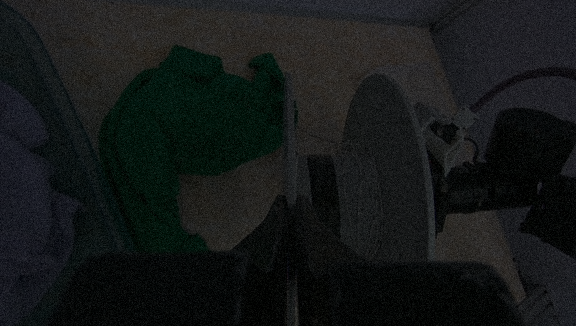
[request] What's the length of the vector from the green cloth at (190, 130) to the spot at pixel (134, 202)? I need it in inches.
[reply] 4.2
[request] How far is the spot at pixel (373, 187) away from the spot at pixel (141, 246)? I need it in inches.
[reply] 11.5
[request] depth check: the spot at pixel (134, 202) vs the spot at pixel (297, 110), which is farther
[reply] spot at pixel (297, 110)
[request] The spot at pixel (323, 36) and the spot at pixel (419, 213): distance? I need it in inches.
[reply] 20.8
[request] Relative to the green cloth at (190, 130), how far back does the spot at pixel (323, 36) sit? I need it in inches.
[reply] 8.9
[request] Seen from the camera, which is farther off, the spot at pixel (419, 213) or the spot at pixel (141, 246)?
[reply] spot at pixel (141, 246)
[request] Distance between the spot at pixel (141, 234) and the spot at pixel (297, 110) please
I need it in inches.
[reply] 11.9
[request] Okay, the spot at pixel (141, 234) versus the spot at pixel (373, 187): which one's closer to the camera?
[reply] spot at pixel (373, 187)
